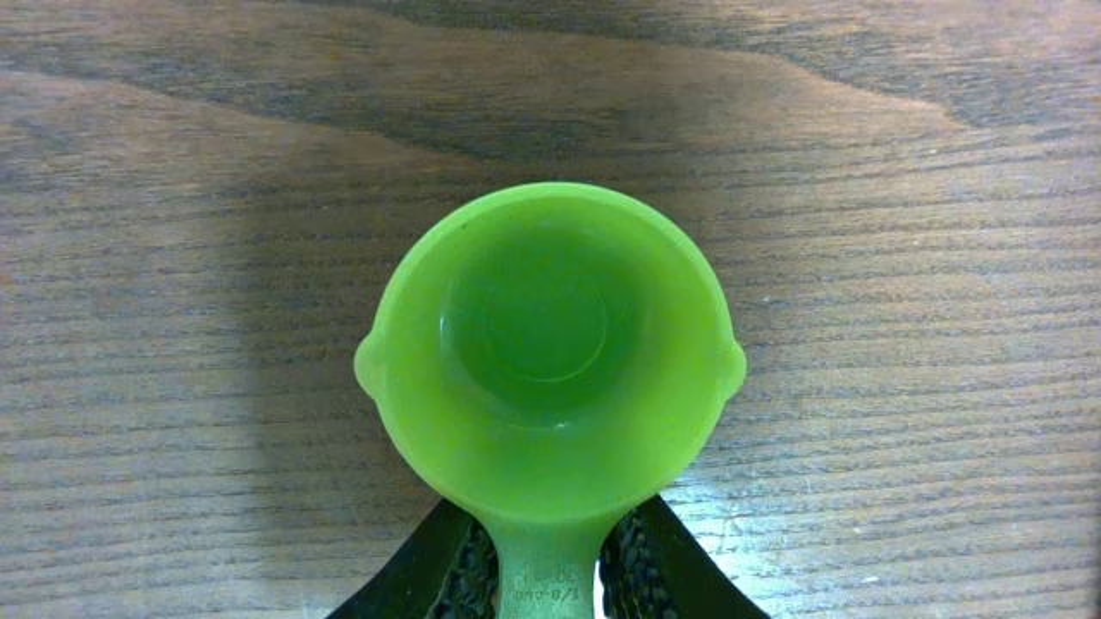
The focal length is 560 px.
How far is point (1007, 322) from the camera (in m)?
0.101
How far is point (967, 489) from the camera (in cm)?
10.6
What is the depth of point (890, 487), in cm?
10.4
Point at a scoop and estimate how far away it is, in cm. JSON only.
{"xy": [553, 360], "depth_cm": 9.4}
